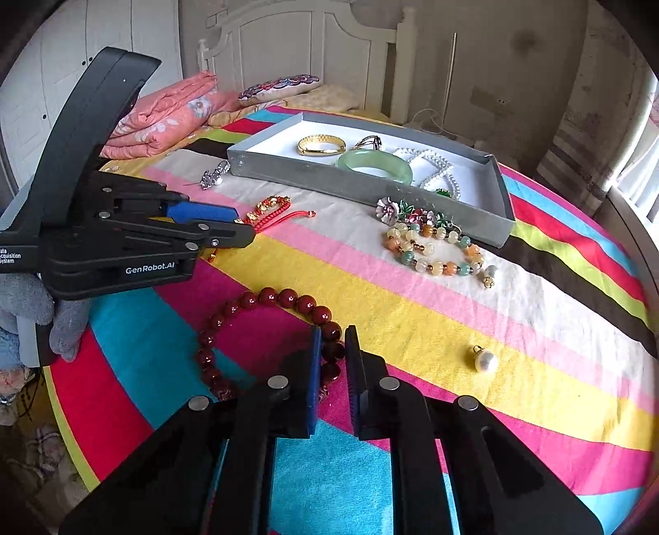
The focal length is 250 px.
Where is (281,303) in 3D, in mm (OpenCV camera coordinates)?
(-30, 19, 151)

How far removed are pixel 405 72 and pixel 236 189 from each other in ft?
3.347

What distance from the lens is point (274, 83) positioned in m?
0.814

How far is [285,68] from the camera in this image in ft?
3.407

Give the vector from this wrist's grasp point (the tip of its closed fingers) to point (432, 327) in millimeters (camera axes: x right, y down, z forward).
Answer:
(60, -3, 13)

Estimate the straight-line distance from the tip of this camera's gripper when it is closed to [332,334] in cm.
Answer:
0.7

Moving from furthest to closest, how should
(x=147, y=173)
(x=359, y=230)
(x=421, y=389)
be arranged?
1. (x=147, y=173)
2. (x=359, y=230)
3. (x=421, y=389)

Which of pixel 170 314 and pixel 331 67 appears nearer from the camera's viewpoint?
pixel 170 314

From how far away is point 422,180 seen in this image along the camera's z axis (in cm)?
25.5

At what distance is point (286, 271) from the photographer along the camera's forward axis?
17.0 centimetres

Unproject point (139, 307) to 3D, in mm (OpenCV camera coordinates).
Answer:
(-140, 26, 146)

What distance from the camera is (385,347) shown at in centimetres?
13.5

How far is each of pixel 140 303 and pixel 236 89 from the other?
175.6cm

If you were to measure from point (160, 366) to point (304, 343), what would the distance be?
0.301 feet

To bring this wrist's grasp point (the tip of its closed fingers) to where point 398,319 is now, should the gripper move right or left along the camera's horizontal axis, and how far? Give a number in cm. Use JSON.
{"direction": "right", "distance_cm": 3.9}

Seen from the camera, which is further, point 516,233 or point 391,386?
point 516,233

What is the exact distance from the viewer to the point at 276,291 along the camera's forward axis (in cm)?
15.9

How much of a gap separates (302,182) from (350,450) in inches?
8.70

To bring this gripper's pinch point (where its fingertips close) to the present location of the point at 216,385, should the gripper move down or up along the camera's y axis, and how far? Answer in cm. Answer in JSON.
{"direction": "down", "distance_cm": 2.3}

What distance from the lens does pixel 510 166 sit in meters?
0.716

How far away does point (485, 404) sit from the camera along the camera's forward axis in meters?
0.109

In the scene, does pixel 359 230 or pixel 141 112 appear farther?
pixel 141 112

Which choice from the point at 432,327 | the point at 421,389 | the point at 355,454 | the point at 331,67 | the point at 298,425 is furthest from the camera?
the point at 331,67

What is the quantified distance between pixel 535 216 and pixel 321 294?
28.5 centimetres

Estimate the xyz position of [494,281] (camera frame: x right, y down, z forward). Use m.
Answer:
(0.119, 0.007, 0.157)

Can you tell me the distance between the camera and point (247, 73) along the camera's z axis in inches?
45.71

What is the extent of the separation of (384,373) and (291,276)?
0.101 m
